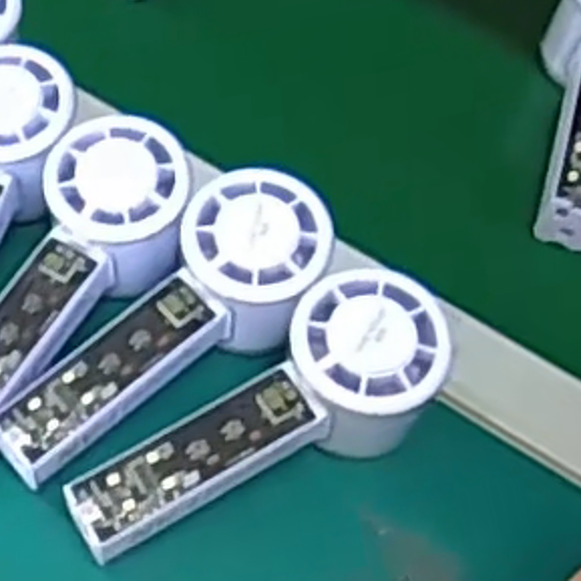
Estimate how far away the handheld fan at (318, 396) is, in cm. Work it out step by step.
Edges: (97, 563), (432, 293)
Physical size ≈ 15.9 cm
Apparent size = √((432 − 97)² + (563 − 293)²) = 430 px
Focal length ≈ 1180 px
Depth = focal length × physical size ÷ apparent size = 1180 × 15.9 ÷ 430 = 43.6 cm
